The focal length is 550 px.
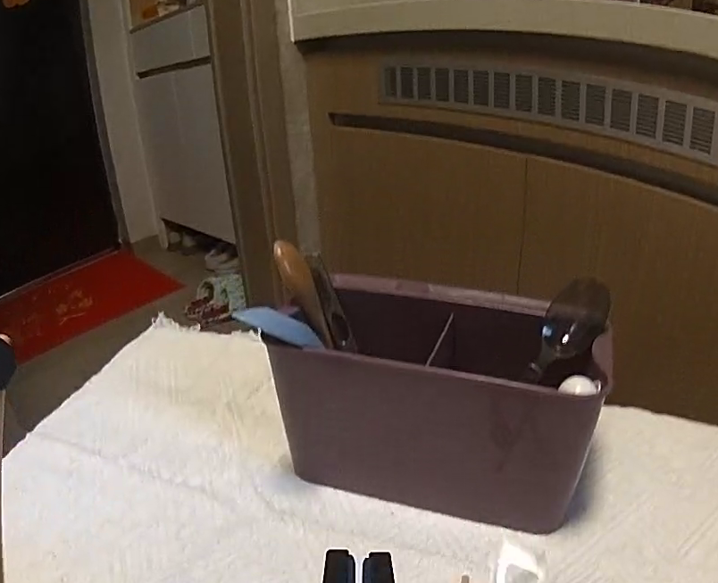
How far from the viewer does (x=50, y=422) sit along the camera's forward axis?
416 mm

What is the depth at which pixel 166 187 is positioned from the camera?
7.169ft

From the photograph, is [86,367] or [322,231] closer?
[322,231]

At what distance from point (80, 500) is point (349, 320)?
227mm

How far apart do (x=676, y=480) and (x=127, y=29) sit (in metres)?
2.400

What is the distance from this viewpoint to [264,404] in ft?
1.376

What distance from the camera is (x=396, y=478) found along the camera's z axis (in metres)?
0.311

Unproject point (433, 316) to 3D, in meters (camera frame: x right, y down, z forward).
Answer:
(0.046, 0.015, 0.342)

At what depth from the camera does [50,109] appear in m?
1.985

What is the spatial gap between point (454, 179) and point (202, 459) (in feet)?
2.222

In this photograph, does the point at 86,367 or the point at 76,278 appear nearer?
the point at 86,367

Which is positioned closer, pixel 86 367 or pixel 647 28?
pixel 647 28

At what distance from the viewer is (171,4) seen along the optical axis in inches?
76.56

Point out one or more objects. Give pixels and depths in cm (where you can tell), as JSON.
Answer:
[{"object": "purple two-compartment box", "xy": [423, 440], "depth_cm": 28.9}, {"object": "shovel-shaped metal utensil", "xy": [508, 574]}, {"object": "white cloth", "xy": [172, 530], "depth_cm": 30.5}]

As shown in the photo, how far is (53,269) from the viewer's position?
2.199 m

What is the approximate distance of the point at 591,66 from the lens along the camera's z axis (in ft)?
2.145

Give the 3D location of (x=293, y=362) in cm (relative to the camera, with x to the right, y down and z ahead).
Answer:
(-3.6, 3.8, 29.8)

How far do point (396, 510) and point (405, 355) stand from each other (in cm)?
10.0
